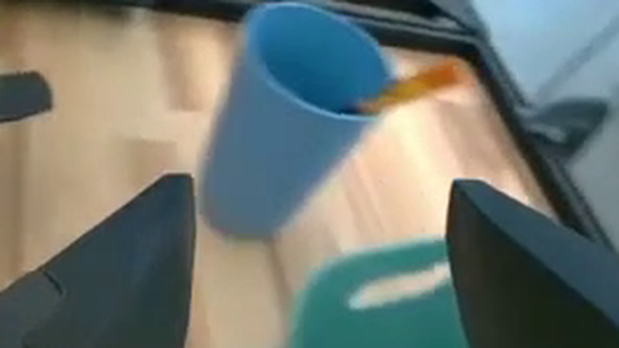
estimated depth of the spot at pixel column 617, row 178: 88.0 inches
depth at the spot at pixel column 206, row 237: 17.2 inches
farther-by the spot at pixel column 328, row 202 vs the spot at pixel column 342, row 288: 7.1 inches
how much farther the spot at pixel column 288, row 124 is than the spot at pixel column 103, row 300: 11.6 inches
